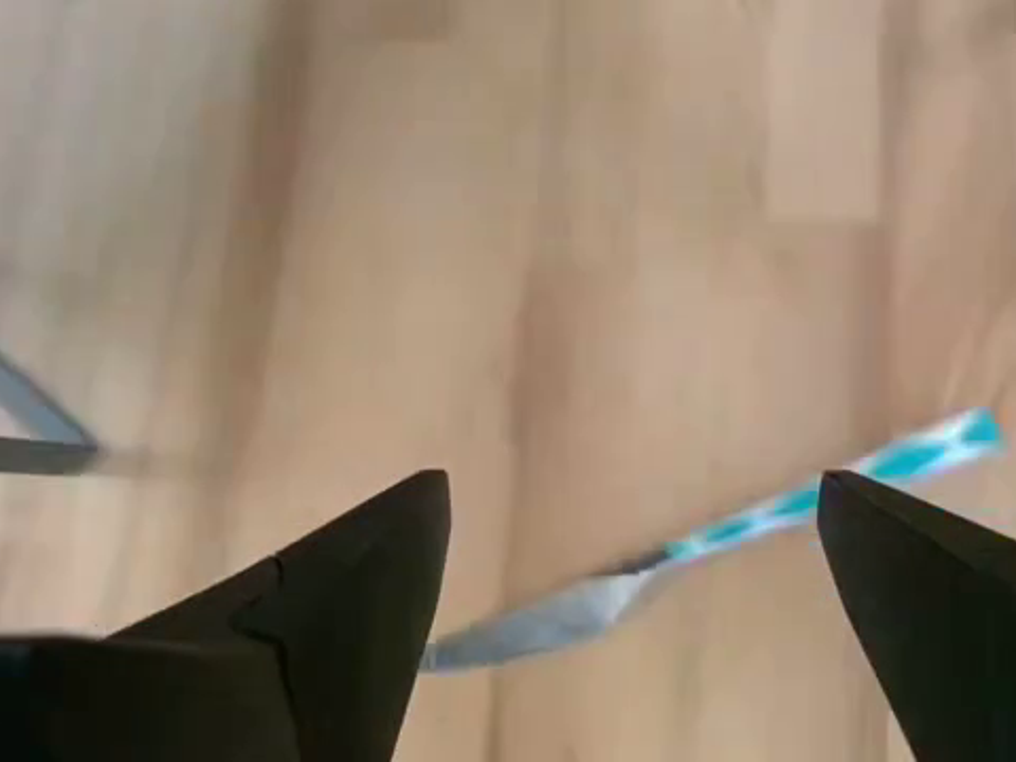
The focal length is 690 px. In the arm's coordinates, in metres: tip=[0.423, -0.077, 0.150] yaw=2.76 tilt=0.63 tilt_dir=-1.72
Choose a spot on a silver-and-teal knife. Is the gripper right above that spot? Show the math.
Silver-and-teal knife: pixel (746, 525)
Going straight down, the gripper lands at: (672, 544)
Offset right in the image ≈ 0.026 m
Offset up in the image ≈ 0.005 m
Image right, in the arm's axes = (cos(yaw), sin(yaw)) = (cos(2.76), sin(2.76)) = (-0.928, 0.372)
Image up, in the arm's axes = (-sin(yaw), cos(yaw)) = (-0.372, -0.928)
Move = offset right · image right + offset up · image up = 0.026 · (-0.928, 0.372) + 0.005 · (-0.372, -0.928) = (-0.026, 0.005) m
Goal = tip + move = (0.423, -0.077) + (-0.026, 0.005) = (0.397, -0.072) m
Distance to move = √((-0.026)² + 0.005²) = 0.026 m
Lined up (within 0.02 m)? 0.026 ≥ 0.02, so no
